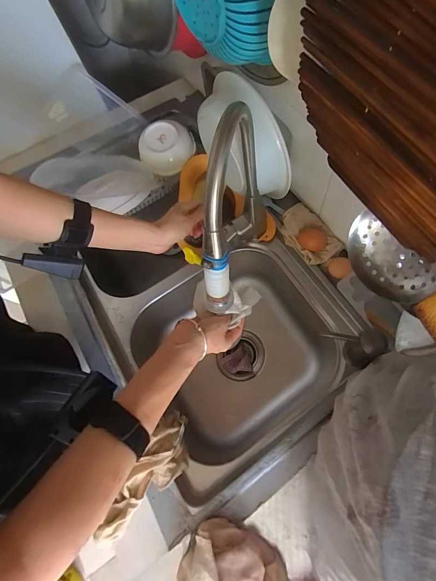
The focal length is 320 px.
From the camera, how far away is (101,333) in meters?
0.65

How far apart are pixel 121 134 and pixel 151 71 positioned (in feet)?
2.31

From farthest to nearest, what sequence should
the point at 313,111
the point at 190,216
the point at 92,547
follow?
the point at 92,547 → the point at 190,216 → the point at 313,111

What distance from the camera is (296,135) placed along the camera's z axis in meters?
0.54

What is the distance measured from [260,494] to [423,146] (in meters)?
0.54

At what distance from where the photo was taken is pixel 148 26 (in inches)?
21.99

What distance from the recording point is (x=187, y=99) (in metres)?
0.88

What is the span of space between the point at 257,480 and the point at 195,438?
202 mm

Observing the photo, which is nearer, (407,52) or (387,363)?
(407,52)

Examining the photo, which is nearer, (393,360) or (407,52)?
(407,52)

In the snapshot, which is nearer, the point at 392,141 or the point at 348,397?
the point at 392,141

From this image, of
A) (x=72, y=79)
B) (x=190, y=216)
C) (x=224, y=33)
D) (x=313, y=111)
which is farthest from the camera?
(x=72, y=79)

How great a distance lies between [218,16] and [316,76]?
0.22 m

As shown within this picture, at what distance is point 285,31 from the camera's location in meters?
0.29

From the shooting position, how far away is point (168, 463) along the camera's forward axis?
1.823ft

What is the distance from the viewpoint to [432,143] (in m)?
0.19

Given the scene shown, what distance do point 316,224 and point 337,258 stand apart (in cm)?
8.9

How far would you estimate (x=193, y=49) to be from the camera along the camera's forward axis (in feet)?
2.12

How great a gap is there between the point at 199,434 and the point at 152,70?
138.6cm

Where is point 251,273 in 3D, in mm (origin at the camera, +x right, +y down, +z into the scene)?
(93, -53, 812)

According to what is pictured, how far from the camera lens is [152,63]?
1250 mm

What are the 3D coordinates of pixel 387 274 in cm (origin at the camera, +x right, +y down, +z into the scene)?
(19.9, -2.1, 34.7)

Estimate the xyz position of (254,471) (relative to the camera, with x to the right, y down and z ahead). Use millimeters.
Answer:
(64, 273, 533)
